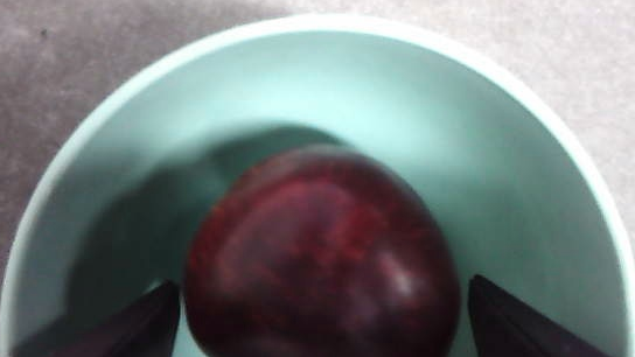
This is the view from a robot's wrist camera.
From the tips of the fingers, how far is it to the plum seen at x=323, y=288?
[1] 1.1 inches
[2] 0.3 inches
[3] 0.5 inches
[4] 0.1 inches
1
